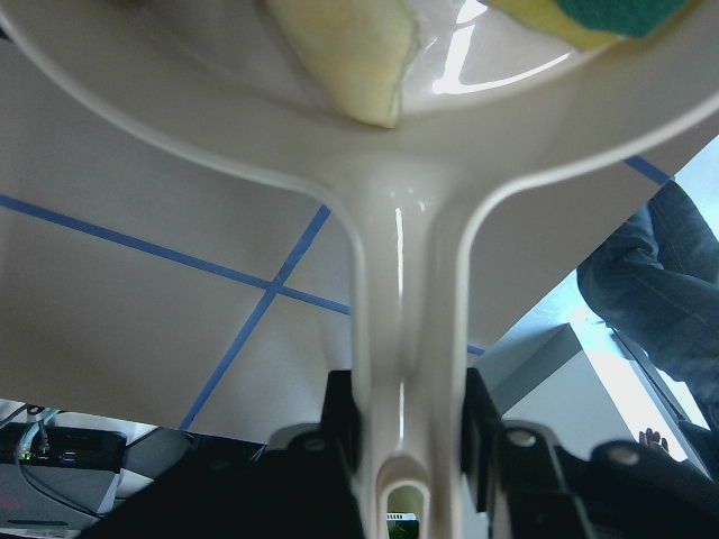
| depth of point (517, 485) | 0.090 m |
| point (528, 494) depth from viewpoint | 0.084 m |
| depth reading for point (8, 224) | 0.374 m |
